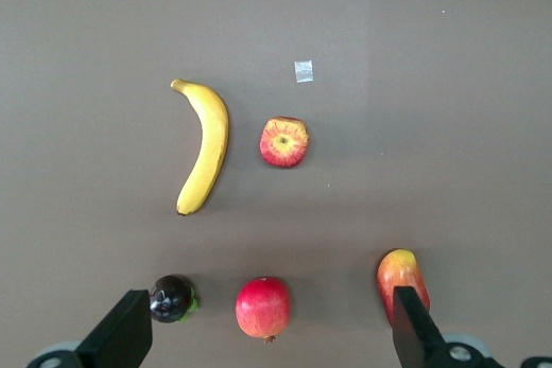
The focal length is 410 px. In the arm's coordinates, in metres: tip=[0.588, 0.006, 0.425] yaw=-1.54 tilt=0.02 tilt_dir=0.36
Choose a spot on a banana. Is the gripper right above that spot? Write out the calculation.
Banana: at (208, 106)
Spot straight below the gripper: (295, 164)
Gap right in the image ≈ -0.117 m
Gap up in the image ≈ 0.085 m
Image right, in the arm's axes = (cos(yaw), sin(yaw)) = (cos(-1.54), sin(-1.54)) = (0.031, -1.000)
Image up, in the arm's axes = (-sin(yaw), cos(yaw)) = (1.000, 0.031)
Move = gap right × image right + gap up × image up = -0.117 × (0.031, -1.000) + 0.085 × (1.000, 0.031) = (0.081, 0.120) m
Goal = tip + move = (0.588, 0.006) + (0.081, 0.120) = (0.669, 0.126) m
Distance to move = √(0.081² + 0.120²) = 0.145 m
Lined up (within 0.02 m)? 0.145 ≥ 0.02, so no
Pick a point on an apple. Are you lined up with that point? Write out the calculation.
Apple: at (283, 140)
Spot straight below the gripper: (295, 164)
Gap right in the image ≈ -0.014 m
Gap up in the image ≈ 0.038 m
Image right, in the arm's axes = (cos(yaw), sin(yaw)) = (cos(-1.54), sin(-1.54)) = (0.031, -1.000)
Image up, in the arm's axes = (-sin(yaw), cos(yaw)) = (1.000, 0.031)
Move = gap right × image right + gap up × image up = -0.014 × (0.031, -1.000) + 0.038 × (1.000, 0.031) = (0.038, 0.015) m
Goal = tip + move = (0.588, 0.006) + (0.038, 0.015) = (0.626, 0.021) m
Distance to move = √(0.038² + 0.015²) = 0.041 m
Lined up (within 0.02 m)? 0.041 ≥ 0.02, so no
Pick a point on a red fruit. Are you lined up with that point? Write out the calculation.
Red fruit: at (262, 302)
Spot straight below the gripper: (295, 164)
Gap right in the image ≈ -0.046 m
Gap up in the image ≈ -0.177 m
Image right, in the arm's axes = (cos(yaw), sin(yaw)) = (cos(-1.54), sin(-1.54)) = (0.031, -1.000)
Image up, in the arm's axes = (-sin(yaw), cos(yaw)) = (1.000, 0.031)
Move = gap right × image right + gap up × image up = -0.046 × (0.031, -1.000) + (-0.177) × (1.000, 0.031) = (-0.178, 0.041) m
Goal = tip + move = (0.588, 0.006) + (-0.178, 0.041) = (0.410, 0.047) m
Distance to move = √((-0.178)² + 0.041²) = 0.183 m
Lined up (within 0.02 m)? 0.183 ≥ 0.02, so no
